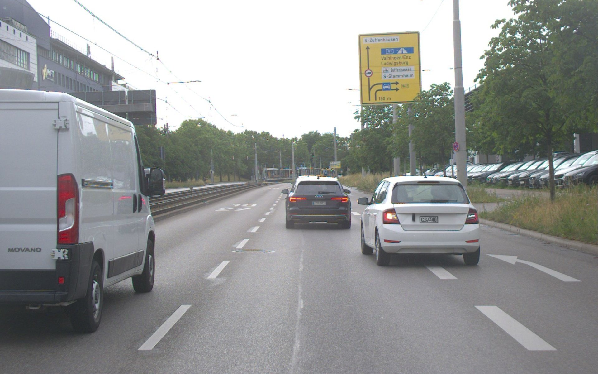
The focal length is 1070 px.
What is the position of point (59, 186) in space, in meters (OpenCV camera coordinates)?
(-1.89, 0.02, 8.48)

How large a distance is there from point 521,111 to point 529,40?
7.45ft

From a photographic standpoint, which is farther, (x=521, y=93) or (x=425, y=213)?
(x=521, y=93)

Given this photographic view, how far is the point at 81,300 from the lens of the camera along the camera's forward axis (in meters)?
8.48

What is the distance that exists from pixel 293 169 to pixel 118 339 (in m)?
18.2

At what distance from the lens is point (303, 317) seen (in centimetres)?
1098

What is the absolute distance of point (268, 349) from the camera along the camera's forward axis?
9.08 m

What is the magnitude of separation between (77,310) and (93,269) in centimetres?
81

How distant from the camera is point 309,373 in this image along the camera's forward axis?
807cm

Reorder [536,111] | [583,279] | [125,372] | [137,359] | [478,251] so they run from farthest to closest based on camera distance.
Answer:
[536,111], [478,251], [583,279], [137,359], [125,372]

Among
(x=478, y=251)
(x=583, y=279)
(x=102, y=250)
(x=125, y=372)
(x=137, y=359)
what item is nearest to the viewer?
(x=125, y=372)

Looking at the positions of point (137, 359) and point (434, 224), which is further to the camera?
point (434, 224)

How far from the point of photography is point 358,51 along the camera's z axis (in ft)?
186

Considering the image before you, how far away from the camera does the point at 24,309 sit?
8.37 m

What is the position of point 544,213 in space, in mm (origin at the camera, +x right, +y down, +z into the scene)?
(6136, 757, 26481)

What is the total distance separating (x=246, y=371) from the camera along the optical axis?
27.1 ft

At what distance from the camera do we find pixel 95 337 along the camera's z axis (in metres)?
9.71

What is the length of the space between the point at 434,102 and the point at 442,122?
1271 mm

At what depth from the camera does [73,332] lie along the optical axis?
27.9 ft

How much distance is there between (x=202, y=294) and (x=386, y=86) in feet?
145

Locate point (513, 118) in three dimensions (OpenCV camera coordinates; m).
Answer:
(5.92, -1.76, 29.19)

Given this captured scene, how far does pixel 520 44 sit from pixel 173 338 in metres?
21.8
